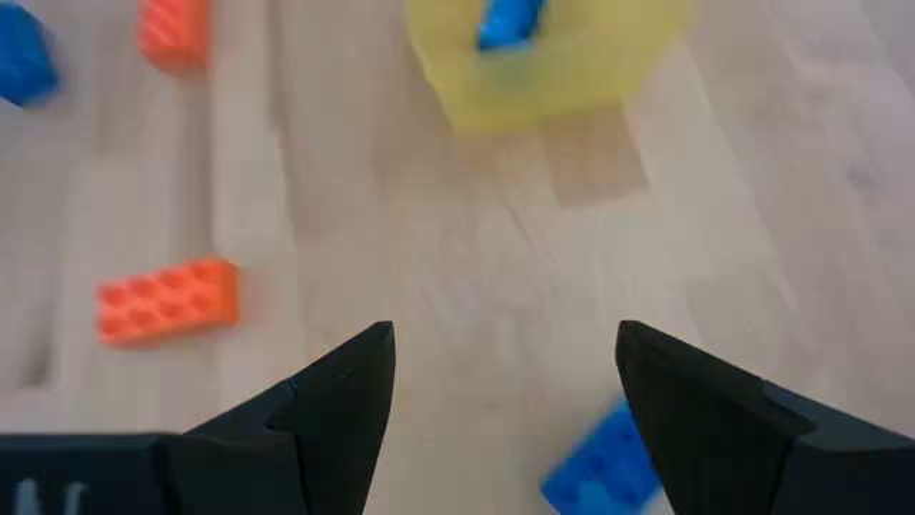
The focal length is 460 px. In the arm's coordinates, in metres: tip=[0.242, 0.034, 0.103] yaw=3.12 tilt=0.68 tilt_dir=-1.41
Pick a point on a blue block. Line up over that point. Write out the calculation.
Blue block: at (602, 484)
Where the gripper would land: (517, 373)
Offset right in the picture ≈ 0.032 m
Offset up in the picture ≈ -0.044 m
Picture right, in the arm's axes = (cos(yaw), sin(yaw)) = (cos(3.12), sin(3.12)) = (-1.000, 0.022)
Picture up, in the arm's axes = (-sin(yaw), cos(yaw)) = (-0.022, -1.000)
Move = offset right * picture right + offset up * picture up = 0.032 * (-1.000, 0.022) + (-0.044) * (-0.022, -1.000) = (-0.031, 0.045) m
New position = tip + move = (0.242, 0.034) + (-0.031, 0.045) = (0.211, 0.079) m
Distance to move = sqrt((-0.031)^2 + 0.045^2) = 0.055 m
Lined up before moving (within 0.02 m)? 0.055 >= 0.02, so no
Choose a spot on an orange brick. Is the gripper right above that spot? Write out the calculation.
Orange brick: at (179, 299)
Where the gripper would land: (517, 373)
Offset right in the picture ≈ -0.159 m
Offset up in the picture ≈ 0.034 m
Picture right, in the arm's axes = (cos(yaw), sin(yaw)) = (cos(3.12), sin(3.12)) = (-1.000, 0.022)
Picture up, in the arm's axes = (-sin(yaw), cos(yaw)) = (-0.022, -1.000)
Move = offset right * picture right + offset up * picture up = -0.159 * (-1.000, 0.022) + 0.034 * (-0.022, -1.000) = (0.158, -0.037) m
New position = tip + move = (0.242, 0.034) + (0.158, -0.037) = (0.400, -0.003) m
Distance to move = sqrt(0.158^2 + (-0.037)^2) = 0.162 m
Lined up (within 0.02 m)? 0.162 >= 0.02, so no
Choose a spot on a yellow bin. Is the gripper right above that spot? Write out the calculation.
Yellow bin: at (582, 66)
Where the gripper would land: (517, 373)
Offset right in the picture ≈ 0.035 m
Offset up in the picture ≈ 0.132 m
Picture right, in the arm's axes = (cos(yaw), sin(yaw)) = (cos(3.12), sin(3.12)) = (-1.000, 0.022)
Picture up, in the arm's axes = (-sin(yaw), cos(yaw)) = (-0.022, -1.000)
Move = offset right * picture right + offset up * picture up = 0.035 * (-1.000, 0.022) + 0.132 * (-0.022, -1.000) = (-0.038, -0.131) m
New position = tip + move = (0.242, 0.034) + (-0.038, -0.131) = (0.204, -0.097) m
Distance to move = sqrt((-0.038)^2 + (-0.131)^2) = 0.136 m
Lined up (within 0.02 m)? 0.136 >= 0.02, so no
